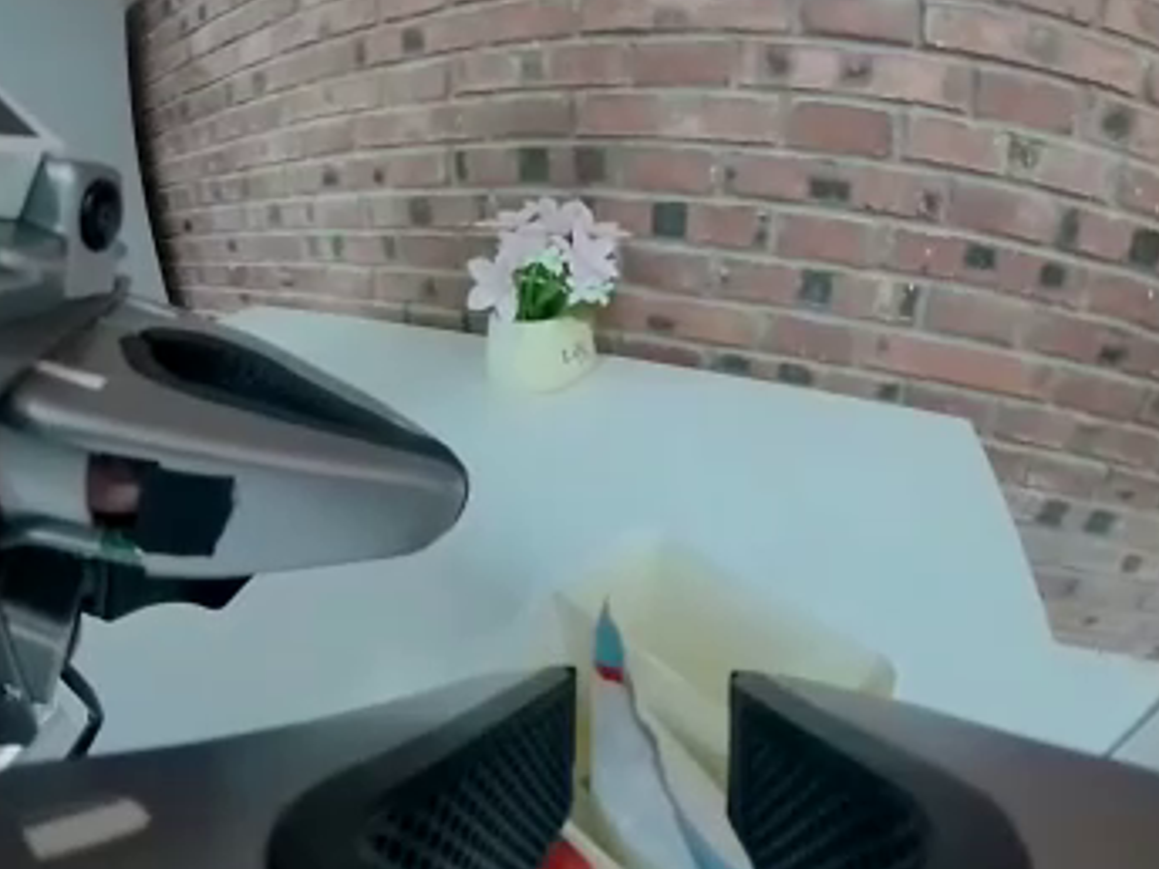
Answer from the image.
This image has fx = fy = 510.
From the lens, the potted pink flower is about 46.0 centimeters away.
